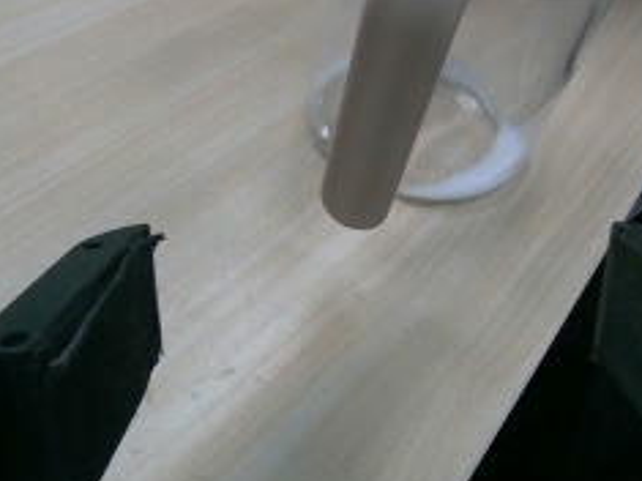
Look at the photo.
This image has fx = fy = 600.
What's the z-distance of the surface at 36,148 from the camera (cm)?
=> 18 centimetres
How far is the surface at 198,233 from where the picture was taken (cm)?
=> 17 centimetres
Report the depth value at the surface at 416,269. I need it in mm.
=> 172 millimetres
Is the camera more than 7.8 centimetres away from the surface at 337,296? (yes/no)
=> yes
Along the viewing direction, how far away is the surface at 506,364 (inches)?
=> 6 inches
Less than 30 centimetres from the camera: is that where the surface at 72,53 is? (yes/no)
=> yes
